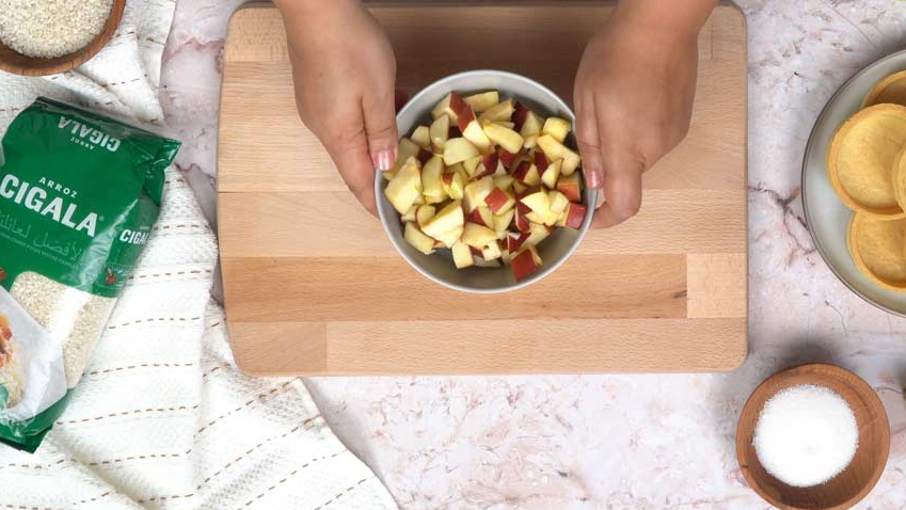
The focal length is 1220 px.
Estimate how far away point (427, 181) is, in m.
0.723
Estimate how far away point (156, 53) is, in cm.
83.2
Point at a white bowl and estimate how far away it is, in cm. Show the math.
Position in the image: (443, 255)
Edges: (481, 291), (483, 70)
Size in pixels = √((483 − 481)² + (291 − 70)²) = 221 px
True size ≈ 13.4 cm
Distance = focal length × true size / size in pixels = 1220 × 13.4 / 221 = 74.0 cm
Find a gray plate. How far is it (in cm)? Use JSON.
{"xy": [838, 213], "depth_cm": 80.1}
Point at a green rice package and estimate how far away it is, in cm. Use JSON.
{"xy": [35, 270], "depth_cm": 78.0}
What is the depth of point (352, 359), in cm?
81.4
